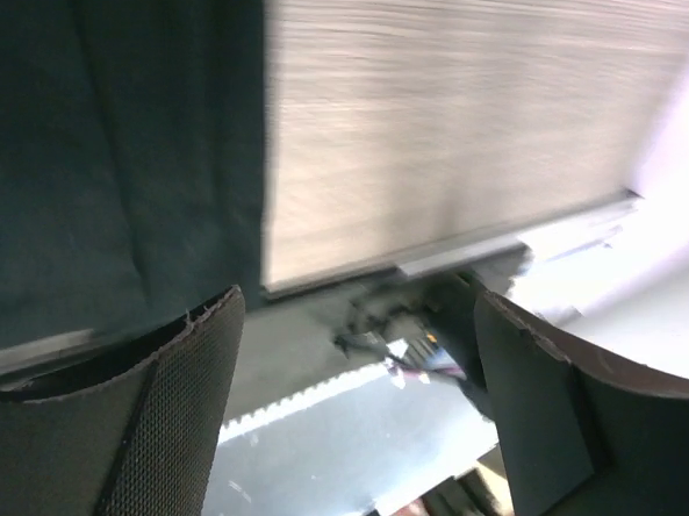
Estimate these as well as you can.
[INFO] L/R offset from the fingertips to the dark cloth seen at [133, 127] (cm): left by 9.6
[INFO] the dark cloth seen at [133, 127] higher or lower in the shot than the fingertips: higher
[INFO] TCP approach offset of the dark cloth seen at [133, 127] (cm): 7.8
